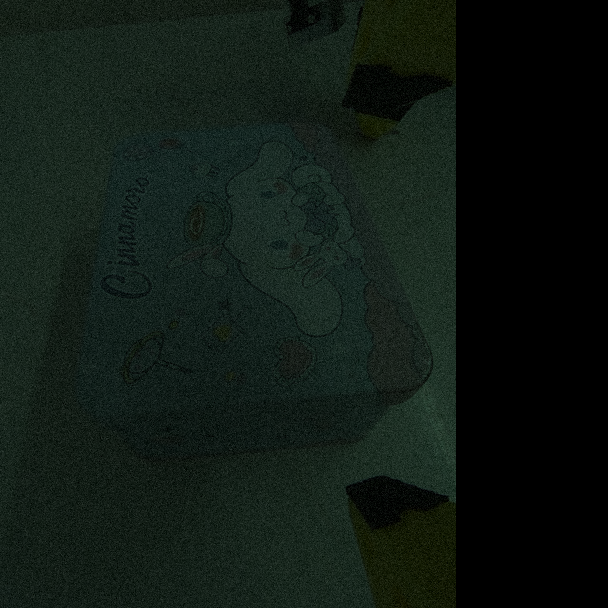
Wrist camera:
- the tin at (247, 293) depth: 15 centimetres
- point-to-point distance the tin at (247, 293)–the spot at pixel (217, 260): 2 centimetres
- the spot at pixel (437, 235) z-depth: 26 centimetres
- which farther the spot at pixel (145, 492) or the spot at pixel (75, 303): The spot at pixel (75, 303)
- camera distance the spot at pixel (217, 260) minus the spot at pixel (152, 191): -3 centimetres
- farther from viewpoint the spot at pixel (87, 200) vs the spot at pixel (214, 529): The spot at pixel (87, 200)
